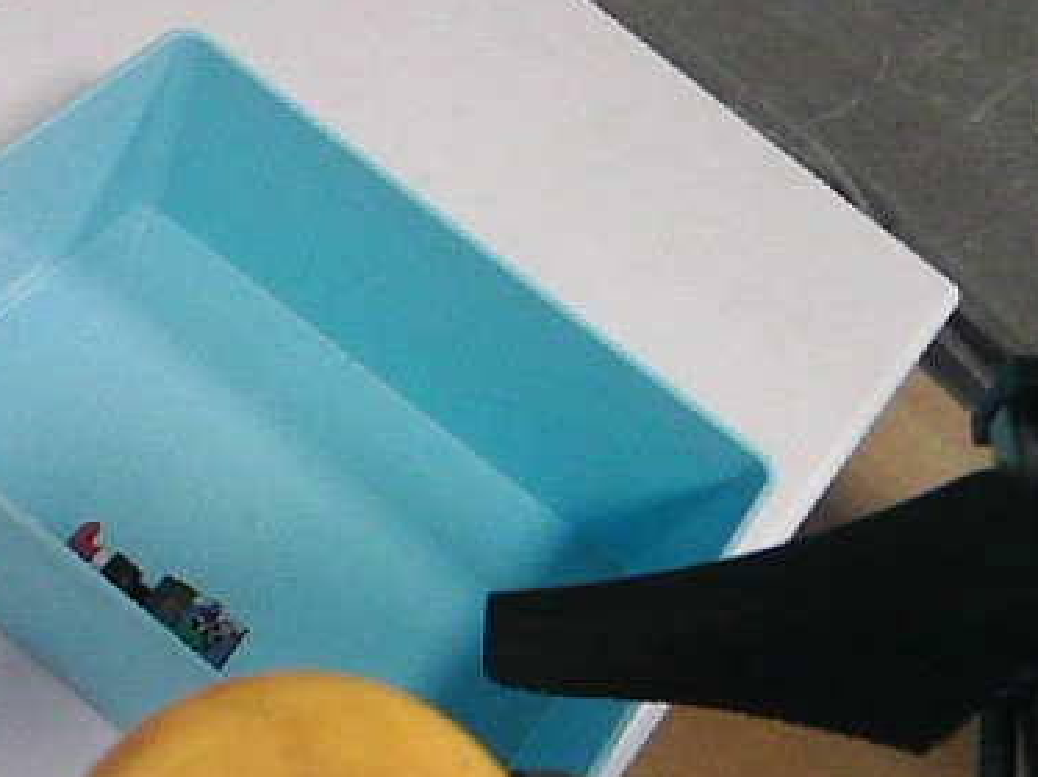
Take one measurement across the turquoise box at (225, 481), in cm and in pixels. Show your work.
Real size: about 24.7 cm
Endpoints: (74, 683), (430, 212)
Size in pixels = sqrt((430 - 74)^2 + (683 - 212)^2) = 590 px
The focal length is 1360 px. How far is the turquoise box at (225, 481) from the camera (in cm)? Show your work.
Depth = focal length * real size / size in pixels = 1360 * 24.7 / 590 = 56.9 cm
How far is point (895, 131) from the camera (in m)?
0.965
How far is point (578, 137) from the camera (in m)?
0.800
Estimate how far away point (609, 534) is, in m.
0.635
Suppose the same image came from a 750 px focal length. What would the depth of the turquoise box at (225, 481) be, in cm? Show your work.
Depth = focal length * real size / size in pixels = 750 * 24.7 / 590 = 31.4 cm
